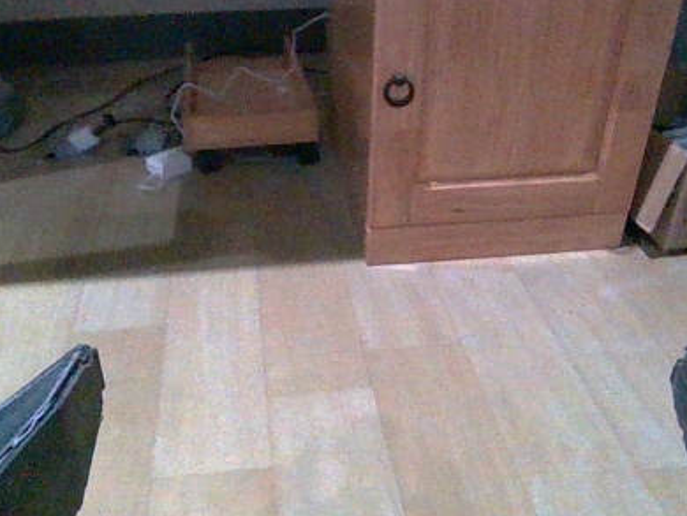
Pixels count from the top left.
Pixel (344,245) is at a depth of 110.4 cm.
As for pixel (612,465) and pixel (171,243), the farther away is pixel (171,243).
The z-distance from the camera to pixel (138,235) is 113.8 cm.
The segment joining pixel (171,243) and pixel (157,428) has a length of 38.5 cm.
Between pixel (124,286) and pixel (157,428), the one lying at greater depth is pixel (124,286).
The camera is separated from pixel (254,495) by 73.2 cm.
